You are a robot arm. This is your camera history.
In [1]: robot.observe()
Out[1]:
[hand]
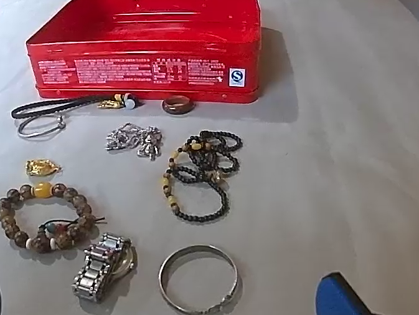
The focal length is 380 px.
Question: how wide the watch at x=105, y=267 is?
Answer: 28 mm

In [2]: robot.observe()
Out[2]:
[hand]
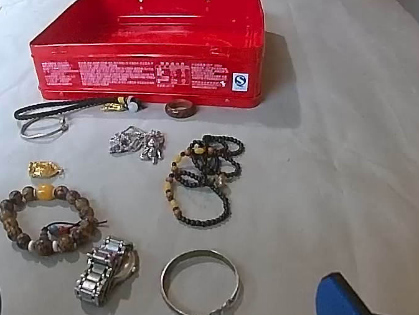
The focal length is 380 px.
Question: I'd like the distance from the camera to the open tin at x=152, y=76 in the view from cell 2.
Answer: 373 mm

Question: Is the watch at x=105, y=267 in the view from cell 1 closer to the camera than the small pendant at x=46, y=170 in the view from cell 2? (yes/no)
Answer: yes

